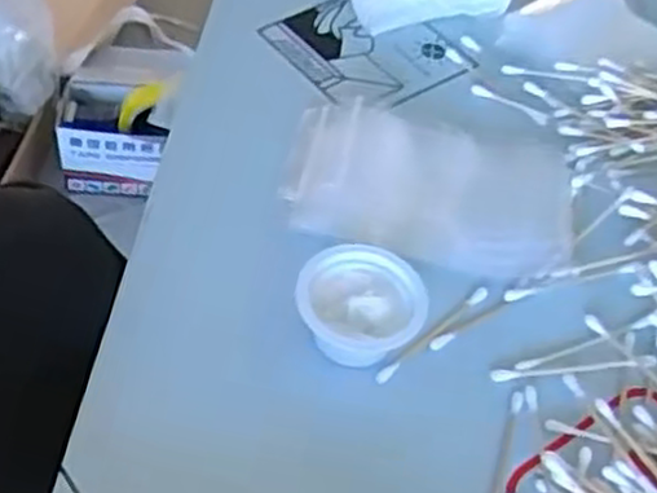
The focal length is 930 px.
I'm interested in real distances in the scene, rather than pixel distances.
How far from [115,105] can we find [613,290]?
27.62 inches

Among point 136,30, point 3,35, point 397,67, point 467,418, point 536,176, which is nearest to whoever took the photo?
point 467,418

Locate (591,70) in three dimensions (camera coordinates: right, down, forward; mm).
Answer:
(141, -94, 517)

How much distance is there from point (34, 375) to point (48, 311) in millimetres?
35

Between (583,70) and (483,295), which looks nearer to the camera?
(483,295)

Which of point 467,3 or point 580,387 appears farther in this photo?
point 467,3

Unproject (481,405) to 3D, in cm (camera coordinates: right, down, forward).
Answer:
(6.4, 6.7, 39.8)

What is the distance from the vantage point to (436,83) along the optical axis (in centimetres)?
52.9

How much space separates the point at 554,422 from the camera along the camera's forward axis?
0.395m

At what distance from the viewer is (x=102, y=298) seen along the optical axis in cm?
43.3

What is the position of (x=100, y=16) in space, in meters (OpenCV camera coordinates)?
(-0.314, -0.317, 1.263)

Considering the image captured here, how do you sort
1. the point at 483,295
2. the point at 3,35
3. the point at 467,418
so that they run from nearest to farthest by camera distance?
the point at 467,418, the point at 483,295, the point at 3,35

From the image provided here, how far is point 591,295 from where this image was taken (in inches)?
17.27

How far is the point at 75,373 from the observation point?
1.452 ft

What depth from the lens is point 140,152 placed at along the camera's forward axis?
100.0cm

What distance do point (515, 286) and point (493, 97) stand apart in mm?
133

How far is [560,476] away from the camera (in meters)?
0.373

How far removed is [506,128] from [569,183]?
0.048 m

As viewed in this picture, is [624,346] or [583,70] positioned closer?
[624,346]

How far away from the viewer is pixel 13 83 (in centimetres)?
98.9

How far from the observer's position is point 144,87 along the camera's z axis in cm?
102.5

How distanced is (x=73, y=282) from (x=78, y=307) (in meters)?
0.013

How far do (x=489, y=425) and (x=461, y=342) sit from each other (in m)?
0.041
